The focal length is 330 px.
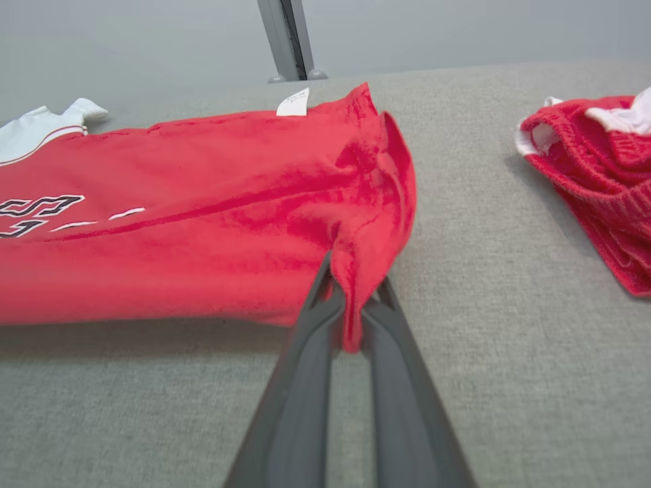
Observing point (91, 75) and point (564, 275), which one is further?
point (91, 75)

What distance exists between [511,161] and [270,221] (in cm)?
16.1

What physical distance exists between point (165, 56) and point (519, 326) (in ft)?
2.388

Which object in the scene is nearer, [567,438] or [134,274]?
[567,438]

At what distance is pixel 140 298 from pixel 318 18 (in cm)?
57.9

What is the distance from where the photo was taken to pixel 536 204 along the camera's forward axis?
0.184 metres

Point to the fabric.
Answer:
(363,257)

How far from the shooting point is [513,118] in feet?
0.794

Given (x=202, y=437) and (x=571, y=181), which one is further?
(x=571, y=181)

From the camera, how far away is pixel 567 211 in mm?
177

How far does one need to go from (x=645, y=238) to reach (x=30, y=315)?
0.287 metres

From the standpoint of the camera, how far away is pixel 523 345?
14.0 cm

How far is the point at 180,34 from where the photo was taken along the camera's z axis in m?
0.599

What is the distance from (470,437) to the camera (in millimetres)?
125

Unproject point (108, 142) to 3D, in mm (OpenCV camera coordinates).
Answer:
(-175, -82, 282)

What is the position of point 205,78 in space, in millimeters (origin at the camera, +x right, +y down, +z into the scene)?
(-228, -318, 656)

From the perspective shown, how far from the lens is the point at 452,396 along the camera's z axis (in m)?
0.134

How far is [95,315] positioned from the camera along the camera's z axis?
0.156 meters
